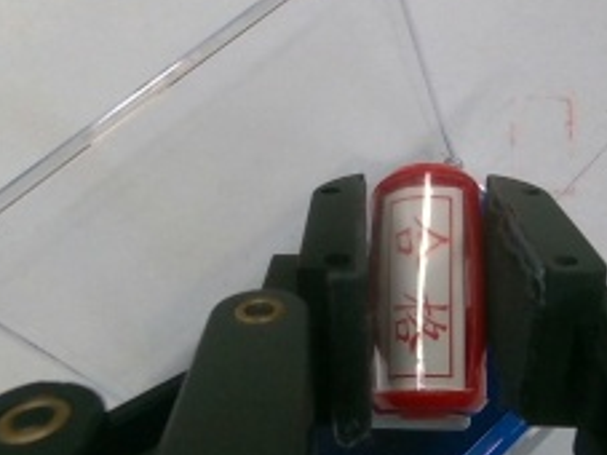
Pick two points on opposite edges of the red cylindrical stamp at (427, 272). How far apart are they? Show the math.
Real span ~ 4.6 cm
Endpoints: (427, 164), (427, 416)
Span in the image = 416 - 164 = 252 px
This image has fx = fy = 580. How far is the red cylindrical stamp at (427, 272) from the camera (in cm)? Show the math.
Depth = focal length * real span / span in the image = 580 * 4.6 / 252 = 10.6 cm
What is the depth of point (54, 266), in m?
0.222
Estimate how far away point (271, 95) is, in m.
0.240
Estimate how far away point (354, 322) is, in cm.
8.6
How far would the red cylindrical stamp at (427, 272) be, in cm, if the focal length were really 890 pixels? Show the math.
Depth = focal length * real span / span in the image = 890 * 4.6 / 252 = 16.2 cm
